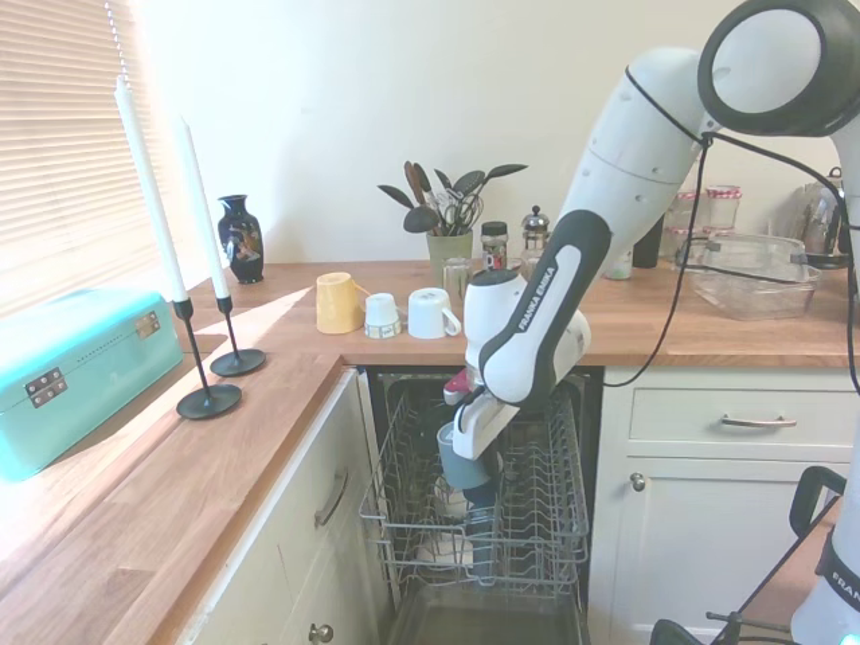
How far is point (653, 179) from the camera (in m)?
0.55
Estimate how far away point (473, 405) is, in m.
0.77
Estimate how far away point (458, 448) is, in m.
0.77
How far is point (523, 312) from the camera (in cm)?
61.9
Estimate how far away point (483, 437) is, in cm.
78.6
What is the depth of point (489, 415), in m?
0.80
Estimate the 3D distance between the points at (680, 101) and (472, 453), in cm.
50.9
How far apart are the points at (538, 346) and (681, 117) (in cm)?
27.4
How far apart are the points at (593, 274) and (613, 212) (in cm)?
6.7
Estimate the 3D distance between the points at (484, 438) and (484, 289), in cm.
22.8
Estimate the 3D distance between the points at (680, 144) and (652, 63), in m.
0.08
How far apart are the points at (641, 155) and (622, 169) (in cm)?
2.3
